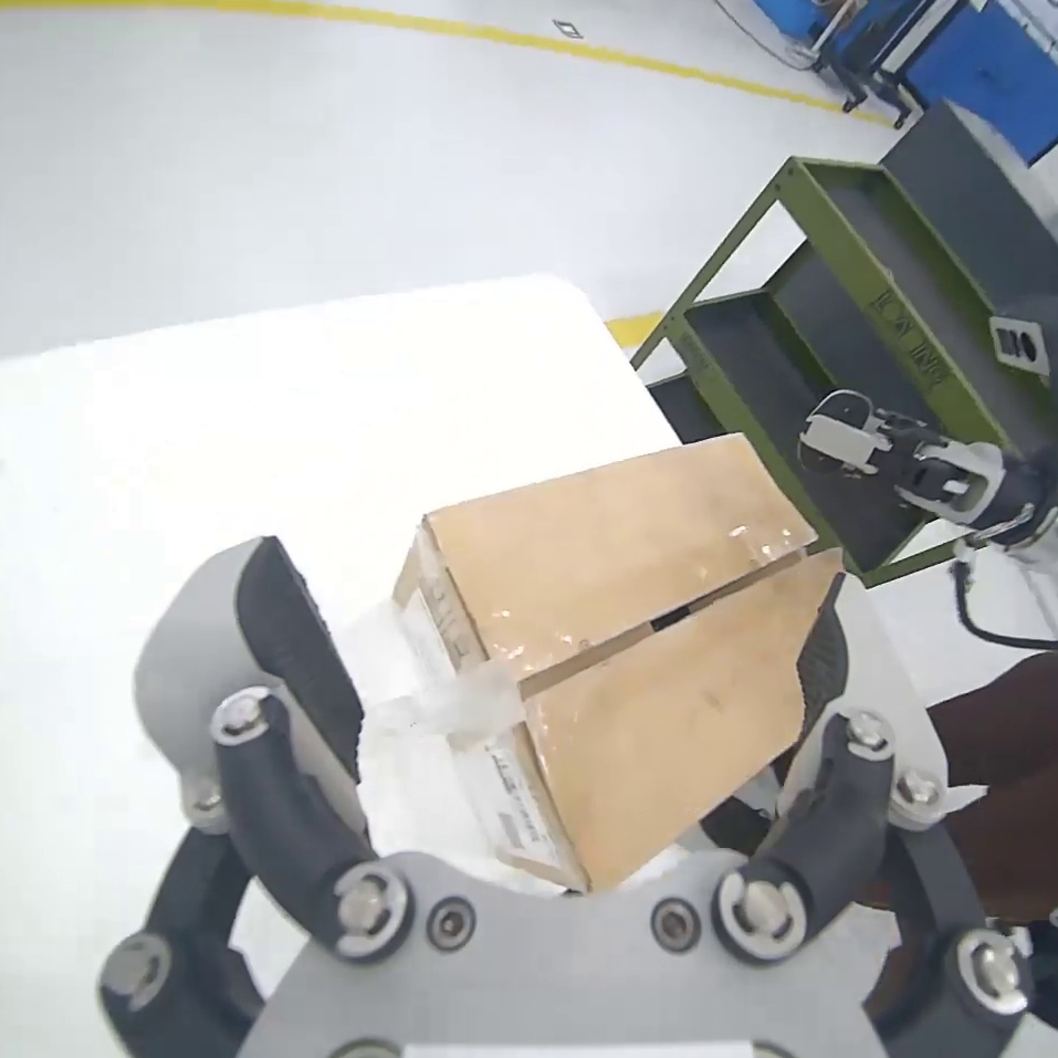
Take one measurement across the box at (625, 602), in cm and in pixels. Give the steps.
True size ≈ 24.0 cm
Opposite edges: (576, 474), (706, 813)
Size in the image = sqrt((706 - 576)^2 + (813 - 474)^2) = 363 px
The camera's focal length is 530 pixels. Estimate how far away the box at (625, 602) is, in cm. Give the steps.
Depth = focal length * true size / size in the image = 530 * 24.0 / 363 = 35.0 cm
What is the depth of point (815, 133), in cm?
312.7
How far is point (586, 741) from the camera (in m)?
0.302
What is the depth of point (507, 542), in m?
0.334
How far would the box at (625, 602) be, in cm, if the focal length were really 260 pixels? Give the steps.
Depth = focal length * true size / size in the image = 260 * 24.0 / 363 = 17.2 cm
